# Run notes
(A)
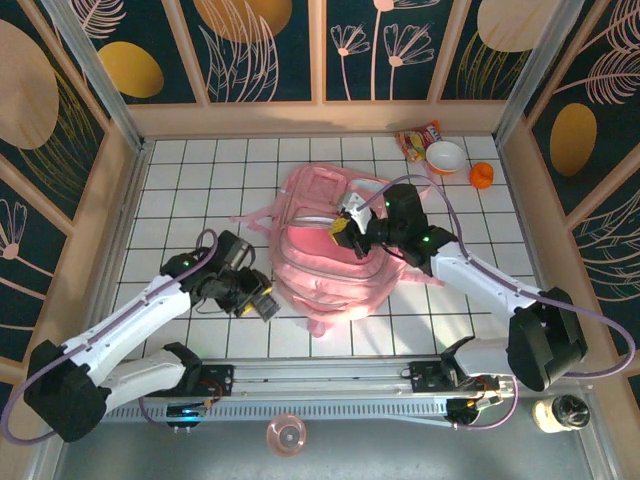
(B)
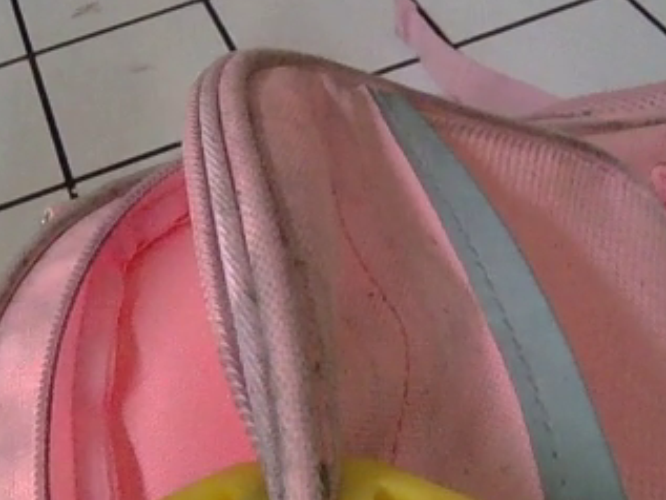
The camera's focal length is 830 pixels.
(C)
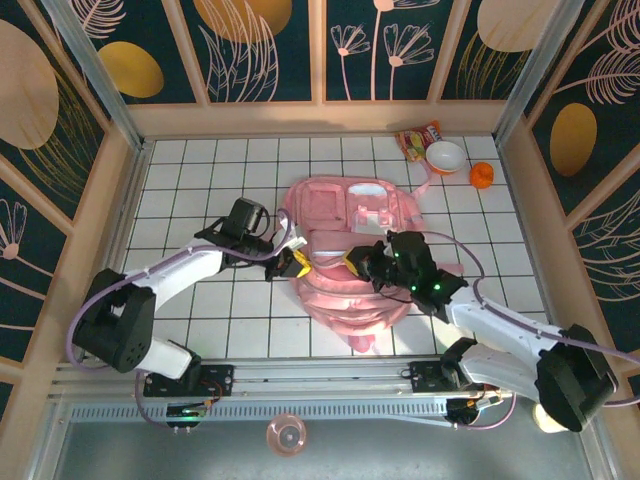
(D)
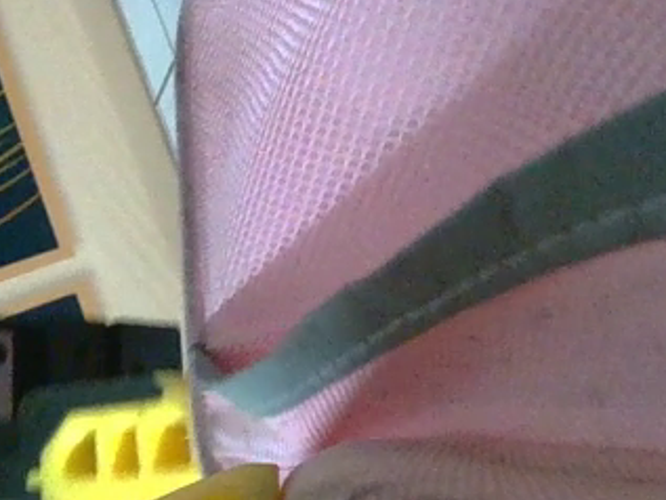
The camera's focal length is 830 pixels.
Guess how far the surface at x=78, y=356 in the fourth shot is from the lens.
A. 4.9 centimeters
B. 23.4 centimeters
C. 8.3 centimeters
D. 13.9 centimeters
B. 23.4 centimeters
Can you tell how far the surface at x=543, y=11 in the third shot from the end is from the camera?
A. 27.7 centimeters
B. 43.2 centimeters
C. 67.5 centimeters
B. 43.2 centimeters
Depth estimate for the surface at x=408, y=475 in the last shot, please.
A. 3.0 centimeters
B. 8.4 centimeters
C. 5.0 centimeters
B. 8.4 centimeters
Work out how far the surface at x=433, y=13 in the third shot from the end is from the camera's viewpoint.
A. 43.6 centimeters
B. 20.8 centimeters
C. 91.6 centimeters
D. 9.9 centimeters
A. 43.6 centimeters
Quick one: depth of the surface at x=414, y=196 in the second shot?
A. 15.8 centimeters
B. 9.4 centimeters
A. 15.8 centimeters
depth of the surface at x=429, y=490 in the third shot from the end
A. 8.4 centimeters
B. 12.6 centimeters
A. 8.4 centimeters
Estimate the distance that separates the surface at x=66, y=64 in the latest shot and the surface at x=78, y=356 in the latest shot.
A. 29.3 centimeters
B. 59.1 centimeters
B. 59.1 centimeters
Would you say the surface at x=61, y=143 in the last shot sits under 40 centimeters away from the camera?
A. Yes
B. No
B. No
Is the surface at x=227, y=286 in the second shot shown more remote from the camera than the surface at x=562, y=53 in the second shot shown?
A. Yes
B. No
B. No
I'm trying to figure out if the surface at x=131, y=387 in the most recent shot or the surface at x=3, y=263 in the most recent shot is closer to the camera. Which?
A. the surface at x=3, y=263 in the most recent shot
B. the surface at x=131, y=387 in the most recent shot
B. the surface at x=131, y=387 in the most recent shot
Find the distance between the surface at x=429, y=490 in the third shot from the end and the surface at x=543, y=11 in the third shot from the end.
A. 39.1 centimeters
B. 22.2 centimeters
A. 39.1 centimeters
